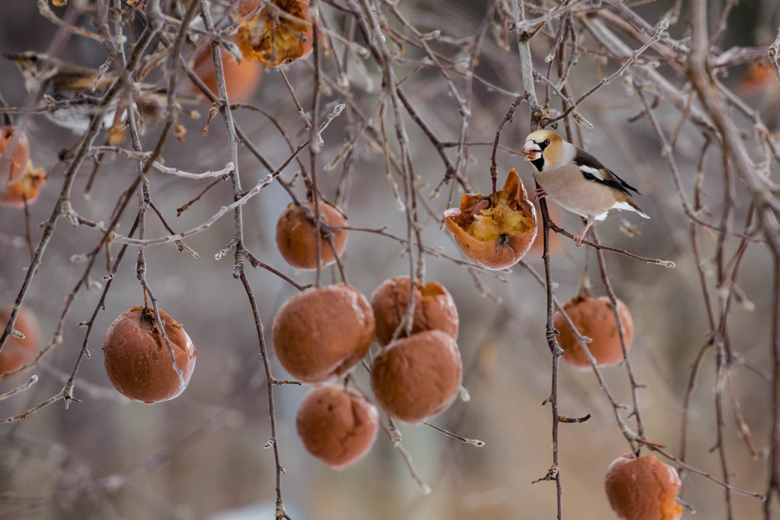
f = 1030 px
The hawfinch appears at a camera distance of 101.1 cm.
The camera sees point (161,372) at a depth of 91.9 cm.
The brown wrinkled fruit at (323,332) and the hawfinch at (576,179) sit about 33.2 cm from each other.
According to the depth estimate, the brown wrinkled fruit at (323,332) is 82.2 cm from the camera.
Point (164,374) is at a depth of 92.1 cm.
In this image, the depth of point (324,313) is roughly 82.7 cm.
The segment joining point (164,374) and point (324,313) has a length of 18.7 cm.
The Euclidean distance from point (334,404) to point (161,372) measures 21.6 cm.
